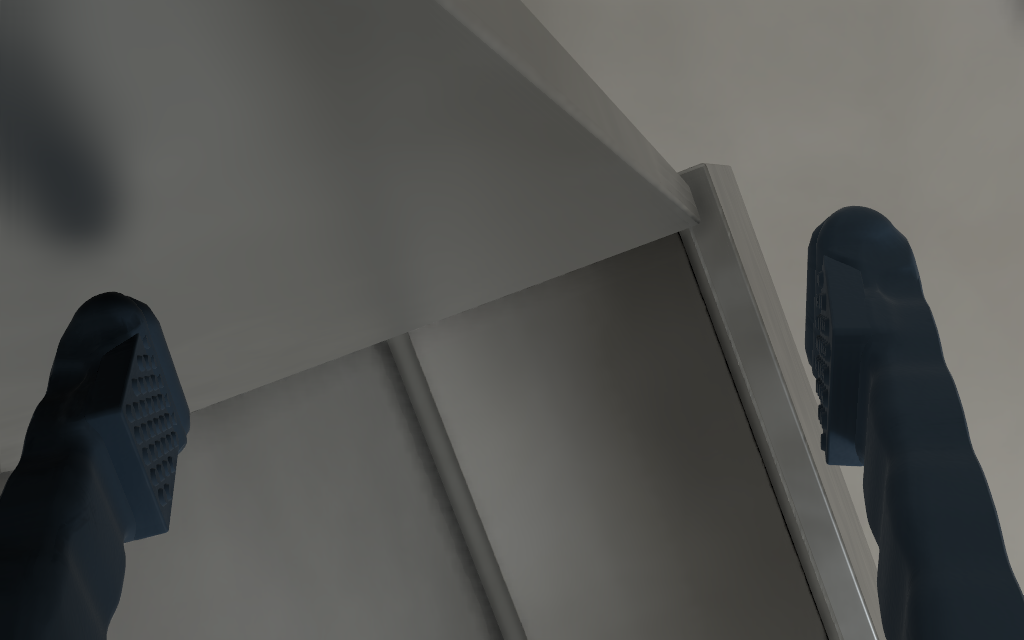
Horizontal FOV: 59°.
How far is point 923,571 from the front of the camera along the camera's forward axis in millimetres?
95

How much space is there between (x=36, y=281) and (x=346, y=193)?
58 mm

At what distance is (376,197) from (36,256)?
6.3cm

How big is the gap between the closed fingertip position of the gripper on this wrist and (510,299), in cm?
65.5

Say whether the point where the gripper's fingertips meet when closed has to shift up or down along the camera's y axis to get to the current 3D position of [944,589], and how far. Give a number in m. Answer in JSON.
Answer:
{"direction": "down", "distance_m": 0.026}

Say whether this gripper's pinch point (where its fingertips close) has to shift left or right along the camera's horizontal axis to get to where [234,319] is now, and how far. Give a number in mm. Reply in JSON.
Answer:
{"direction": "left", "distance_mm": 74}

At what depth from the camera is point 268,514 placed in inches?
24.59

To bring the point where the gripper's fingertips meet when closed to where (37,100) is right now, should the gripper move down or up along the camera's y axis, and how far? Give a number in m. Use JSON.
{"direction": "up", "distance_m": 0.025}

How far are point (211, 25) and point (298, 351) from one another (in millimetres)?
273

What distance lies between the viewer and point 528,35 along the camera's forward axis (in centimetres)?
15.1

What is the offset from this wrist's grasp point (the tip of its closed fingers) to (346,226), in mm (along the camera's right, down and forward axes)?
(-31, -21, 22)

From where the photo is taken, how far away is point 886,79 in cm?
119.1

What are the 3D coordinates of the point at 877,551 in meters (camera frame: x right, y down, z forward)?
(0.518, 0.328, 1.291)

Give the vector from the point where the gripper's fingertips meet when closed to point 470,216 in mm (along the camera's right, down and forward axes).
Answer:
(-5, -26, 51)

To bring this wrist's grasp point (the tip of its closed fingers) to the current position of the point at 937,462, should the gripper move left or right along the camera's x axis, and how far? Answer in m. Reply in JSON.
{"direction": "right", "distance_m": 0.056}

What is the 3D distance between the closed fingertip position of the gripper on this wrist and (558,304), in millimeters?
646

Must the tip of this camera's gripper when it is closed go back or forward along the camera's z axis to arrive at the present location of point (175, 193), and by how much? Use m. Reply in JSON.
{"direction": "back", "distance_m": 0.032}

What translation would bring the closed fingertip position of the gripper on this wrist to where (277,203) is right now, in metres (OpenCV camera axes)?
(-0.038, -0.022, -0.010)

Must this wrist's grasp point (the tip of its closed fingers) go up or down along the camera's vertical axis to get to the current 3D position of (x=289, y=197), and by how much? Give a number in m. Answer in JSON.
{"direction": "up", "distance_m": 0.023}

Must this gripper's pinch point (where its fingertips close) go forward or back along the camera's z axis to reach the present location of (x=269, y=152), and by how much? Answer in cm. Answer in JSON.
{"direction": "back", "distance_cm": 3.6}
